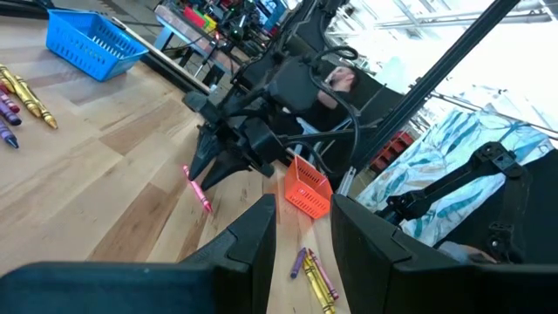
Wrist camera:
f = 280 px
Query: So how far away from us is the yellow crayon located at column 316, row 289 in this picture (m)? Answer in a sentence.
Result: Judging by eye, the yellow crayon located at column 316, row 289 is 0.428 m from the camera.
Query: Which way should I jog the tool to line it up with the pink crayon located at column 198, row 191, left or right? Answer in a sentence.
Result: To grasp the pink crayon located at column 198, row 191, the jaws have to slide left.
Query: What is the forward (approach-axis) distance from the jaw tips to the pink crayon located at column 198, row 191 (m)? Answer in a sentence.
Result: Along where the gripper points, the separation between its tips and the pink crayon located at column 198, row 191 is 0.281 m.
